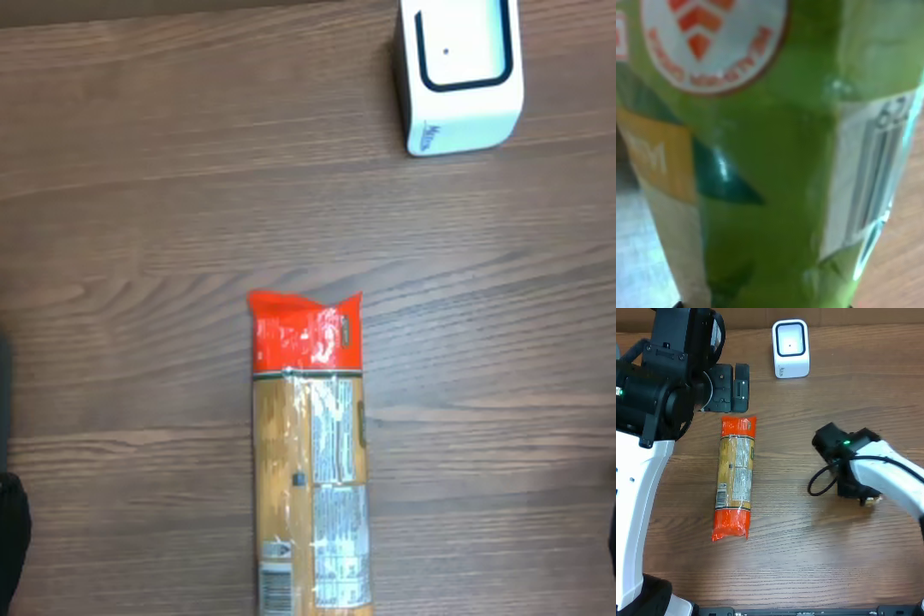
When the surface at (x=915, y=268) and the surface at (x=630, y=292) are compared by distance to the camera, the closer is the surface at (x=630, y=292).
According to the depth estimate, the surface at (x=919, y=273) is 19.5 centimetres from the camera.
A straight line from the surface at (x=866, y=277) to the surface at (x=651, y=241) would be 13.1 centimetres long.
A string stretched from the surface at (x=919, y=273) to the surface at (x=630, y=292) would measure 18.4 centimetres.
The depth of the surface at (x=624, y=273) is 11.4 centimetres.
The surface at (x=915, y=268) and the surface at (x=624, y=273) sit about 18.1 centimetres from each other.
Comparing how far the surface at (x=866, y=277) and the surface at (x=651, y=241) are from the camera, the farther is the surface at (x=866, y=277).
